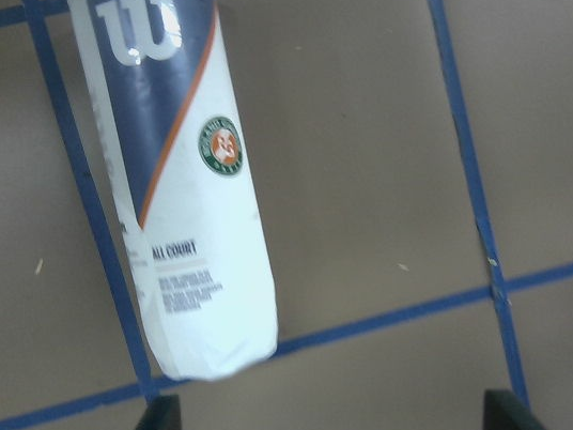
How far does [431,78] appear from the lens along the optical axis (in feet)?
1.033

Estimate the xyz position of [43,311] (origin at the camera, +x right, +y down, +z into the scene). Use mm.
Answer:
(-151, 60, 308)

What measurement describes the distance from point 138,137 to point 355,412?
0.224 metres

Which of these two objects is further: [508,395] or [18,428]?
[18,428]

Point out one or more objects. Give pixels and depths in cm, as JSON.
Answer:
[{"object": "can", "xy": [177, 202], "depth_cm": 23.6}]

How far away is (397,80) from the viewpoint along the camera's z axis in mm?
313

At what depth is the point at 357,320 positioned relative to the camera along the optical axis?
1.059 feet

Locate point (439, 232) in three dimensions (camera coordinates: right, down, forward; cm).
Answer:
(10.0, 1.2, 32.3)

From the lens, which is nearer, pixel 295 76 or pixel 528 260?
pixel 295 76

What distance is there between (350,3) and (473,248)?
0.174 m

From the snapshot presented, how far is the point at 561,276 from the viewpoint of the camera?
13.04 inches

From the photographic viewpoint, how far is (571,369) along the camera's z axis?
0.337m

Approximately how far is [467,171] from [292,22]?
14.5 centimetres

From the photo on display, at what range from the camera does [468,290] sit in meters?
0.327

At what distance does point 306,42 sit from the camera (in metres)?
0.307

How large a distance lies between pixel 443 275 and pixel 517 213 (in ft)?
0.211

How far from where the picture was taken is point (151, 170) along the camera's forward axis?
23.4 cm

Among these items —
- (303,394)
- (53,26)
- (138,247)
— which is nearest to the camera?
(138,247)
